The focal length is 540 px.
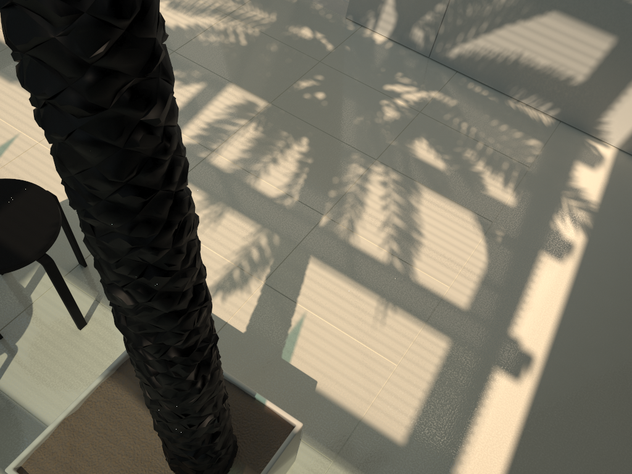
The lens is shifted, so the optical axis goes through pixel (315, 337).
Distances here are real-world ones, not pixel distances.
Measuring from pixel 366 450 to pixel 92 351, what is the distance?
6.18 feet

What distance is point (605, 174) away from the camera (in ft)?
16.0

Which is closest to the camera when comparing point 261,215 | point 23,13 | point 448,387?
point 23,13

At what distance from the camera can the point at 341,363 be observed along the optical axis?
3.66 metres

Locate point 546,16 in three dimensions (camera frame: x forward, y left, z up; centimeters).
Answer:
(476, -204, 283)

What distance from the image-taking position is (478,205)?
4.52m

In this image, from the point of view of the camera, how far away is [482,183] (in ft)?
15.3

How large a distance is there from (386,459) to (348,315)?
1068mm

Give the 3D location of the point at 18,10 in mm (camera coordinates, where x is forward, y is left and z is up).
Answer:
(738, 408, 448)

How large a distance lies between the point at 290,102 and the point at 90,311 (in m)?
2.69

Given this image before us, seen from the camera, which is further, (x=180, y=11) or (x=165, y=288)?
(x=180, y=11)

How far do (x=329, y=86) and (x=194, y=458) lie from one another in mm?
4157

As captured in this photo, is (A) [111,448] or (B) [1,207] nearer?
(A) [111,448]

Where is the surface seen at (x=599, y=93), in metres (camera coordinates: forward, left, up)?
(4.89, -2.58, 2.21)

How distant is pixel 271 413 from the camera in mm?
2772

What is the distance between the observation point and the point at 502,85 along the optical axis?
527 centimetres

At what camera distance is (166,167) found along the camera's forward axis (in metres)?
1.00

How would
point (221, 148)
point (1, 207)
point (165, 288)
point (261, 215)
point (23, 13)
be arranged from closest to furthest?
point (23, 13) < point (165, 288) < point (1, 207) < point (261, 215) < point (221, 148)

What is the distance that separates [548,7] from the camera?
471cm

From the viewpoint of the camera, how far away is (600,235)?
177 inches

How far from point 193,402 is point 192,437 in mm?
267

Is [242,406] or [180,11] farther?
[180,11]

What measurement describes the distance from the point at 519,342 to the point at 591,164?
7.21 ft
